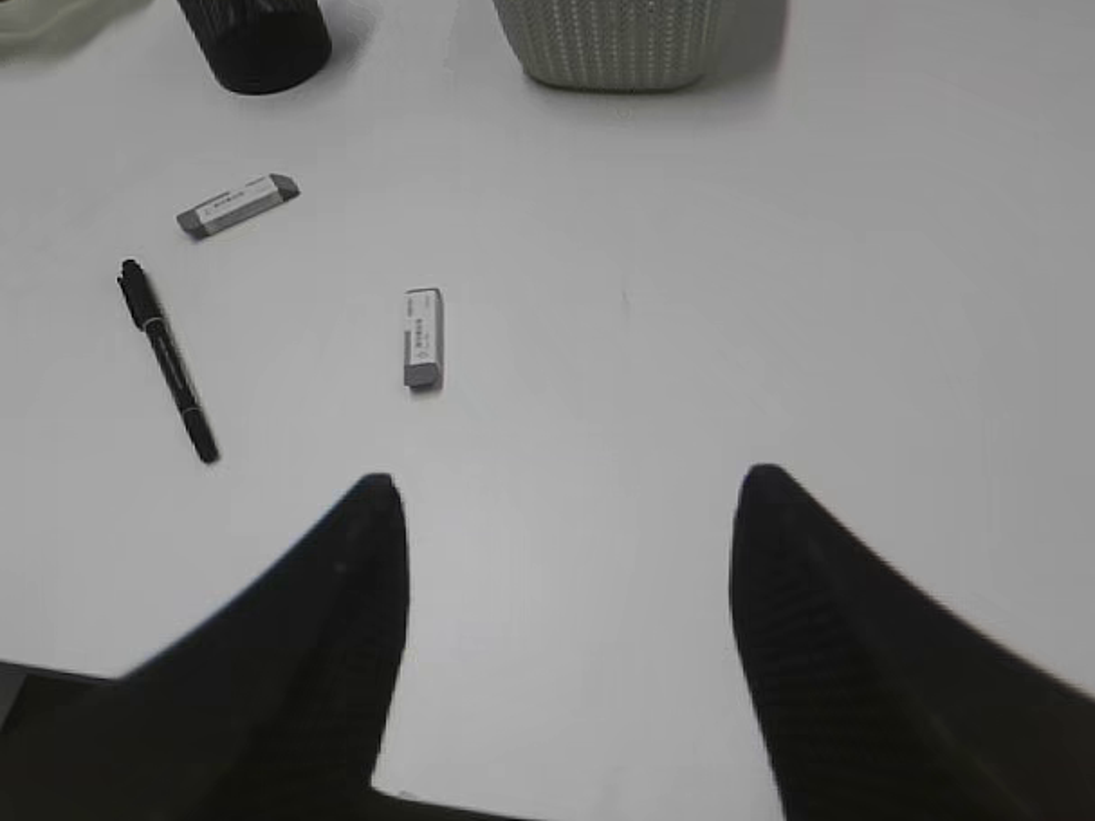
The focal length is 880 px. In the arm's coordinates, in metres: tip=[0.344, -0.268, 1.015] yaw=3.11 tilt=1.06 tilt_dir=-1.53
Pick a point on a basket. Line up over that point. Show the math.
Basket: at (625, 29)
Spot straight below the gripper: (643, 815)
Gap right in the image ≈ 0.015 m, after correcting for the viewing angle (in raw pixels, the point is left of the landing spot)
Gap up in the image ≈ 0.370 m
Image right, in the arm's axes = (cos(yaw), sin(yaw)) = (cos(3.11), sin(3.11)) = (-1.000, 0.032)
Image up, in the arm's axes = (-sin(yaw), cos(yaw)) = (-0.032, -1.000)
Move = gap right × image right + gap up × image up = 0.015 × (-1.000, 0.032) + 0.370 × (-0.032, -1.000) = (-0.027, -0.370) m
Target = tip + move = (0.344, -0.268) + (-0.027, -0.370) = (0.317, -0.638) m
Length of the move = √((-0.027)² + (-0.370)²) = 0.371 m
Already lined up (within 0.02 m)? 0.371 ≥ 0.02, so no
